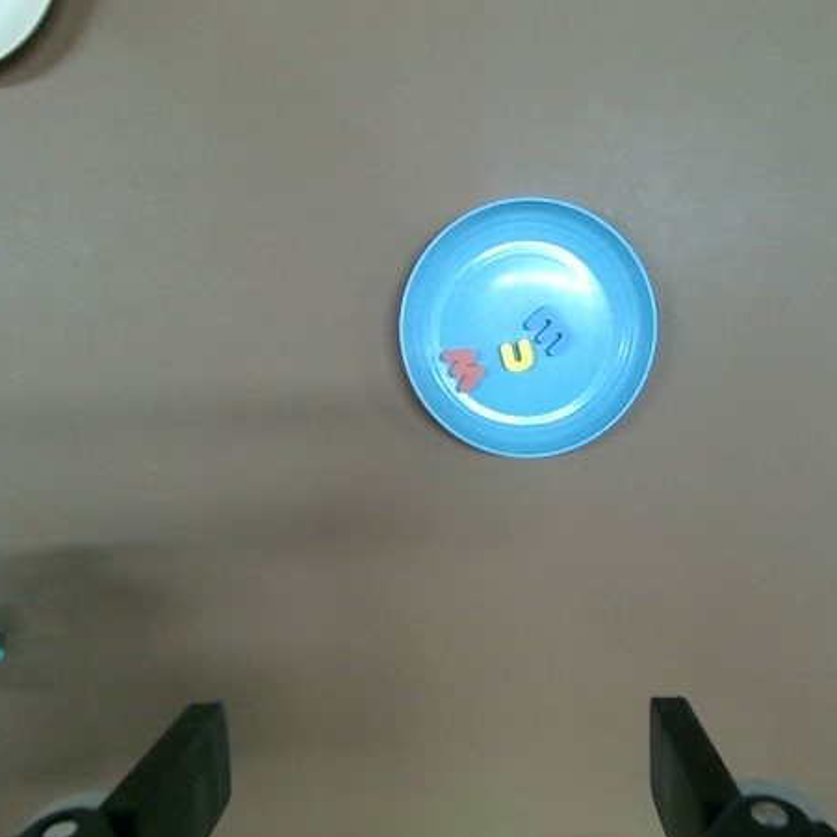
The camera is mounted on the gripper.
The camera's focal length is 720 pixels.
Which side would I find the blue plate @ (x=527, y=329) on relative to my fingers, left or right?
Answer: Right.
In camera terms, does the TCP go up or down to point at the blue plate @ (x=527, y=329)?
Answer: Up.
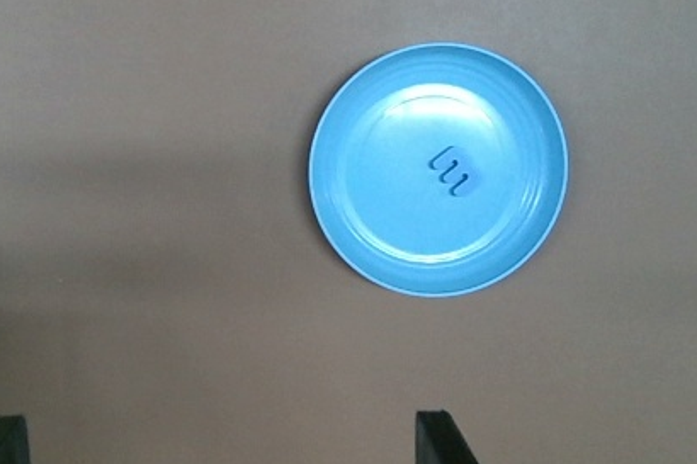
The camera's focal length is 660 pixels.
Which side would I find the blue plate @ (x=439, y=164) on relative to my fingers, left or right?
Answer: Right.
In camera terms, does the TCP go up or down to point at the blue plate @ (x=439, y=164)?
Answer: Up.
